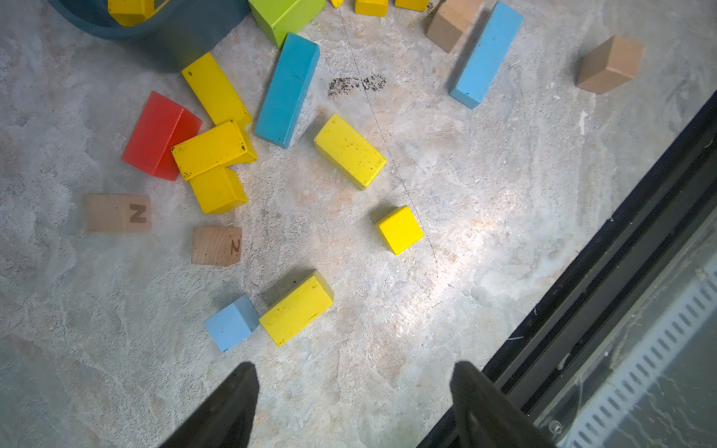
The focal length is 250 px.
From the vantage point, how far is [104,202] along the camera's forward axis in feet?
0.663

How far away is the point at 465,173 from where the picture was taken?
246mm

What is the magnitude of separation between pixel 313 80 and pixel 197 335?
0.816ft

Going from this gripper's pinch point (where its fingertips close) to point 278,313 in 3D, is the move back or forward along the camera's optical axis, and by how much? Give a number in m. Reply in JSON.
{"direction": "forward", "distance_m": 0.115}

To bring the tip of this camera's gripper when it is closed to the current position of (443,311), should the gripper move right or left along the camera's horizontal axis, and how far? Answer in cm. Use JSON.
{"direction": "right", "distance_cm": 8.7}

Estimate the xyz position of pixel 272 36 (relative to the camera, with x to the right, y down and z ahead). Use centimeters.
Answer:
(-7.1, -15.5, 21.9)

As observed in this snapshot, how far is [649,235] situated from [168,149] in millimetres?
456

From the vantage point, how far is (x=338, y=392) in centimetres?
24.3

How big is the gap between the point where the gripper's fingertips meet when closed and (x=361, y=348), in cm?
16.0

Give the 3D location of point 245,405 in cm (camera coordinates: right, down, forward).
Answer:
(-3.6, 5.5, 8.2)

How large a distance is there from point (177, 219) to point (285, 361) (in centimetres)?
16.1

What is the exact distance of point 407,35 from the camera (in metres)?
0.240

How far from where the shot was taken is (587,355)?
0.250 metres

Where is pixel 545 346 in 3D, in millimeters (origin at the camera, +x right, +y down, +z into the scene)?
(192, 113, 252)

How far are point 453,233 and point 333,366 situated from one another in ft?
0.550

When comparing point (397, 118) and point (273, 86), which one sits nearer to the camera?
point (273, 86)

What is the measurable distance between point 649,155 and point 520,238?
0.156 m

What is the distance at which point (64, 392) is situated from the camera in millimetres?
231

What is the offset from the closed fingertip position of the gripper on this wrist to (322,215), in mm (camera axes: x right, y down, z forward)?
(-30, -59, 144)

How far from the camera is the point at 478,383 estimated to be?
7.9 cm

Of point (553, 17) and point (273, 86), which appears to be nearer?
point (273, 86)

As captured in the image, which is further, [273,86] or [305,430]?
[305,430]

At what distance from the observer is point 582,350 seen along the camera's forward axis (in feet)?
0.827

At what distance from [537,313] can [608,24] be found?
0.910 ft

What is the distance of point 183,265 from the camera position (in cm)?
23.4
